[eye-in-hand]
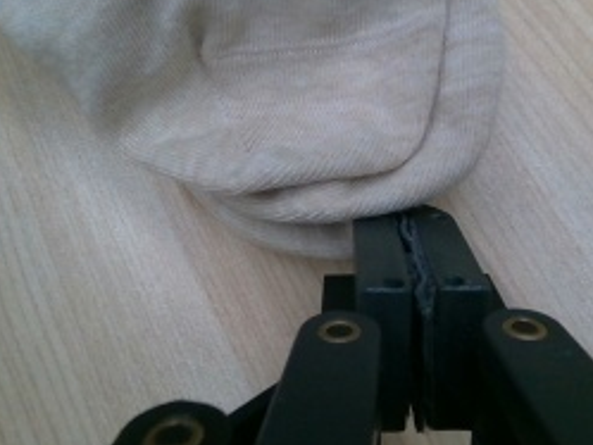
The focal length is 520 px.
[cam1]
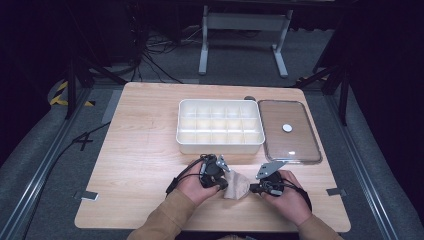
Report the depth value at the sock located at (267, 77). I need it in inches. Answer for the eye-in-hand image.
3.6 inches
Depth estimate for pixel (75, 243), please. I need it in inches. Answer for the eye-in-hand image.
4.9 inches
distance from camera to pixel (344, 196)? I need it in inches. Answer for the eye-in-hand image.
3.3 inches
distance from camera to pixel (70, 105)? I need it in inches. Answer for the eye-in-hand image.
5.3 inches
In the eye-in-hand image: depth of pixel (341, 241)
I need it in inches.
3.8 inches
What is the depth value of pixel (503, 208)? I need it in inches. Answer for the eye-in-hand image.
4.4 inches
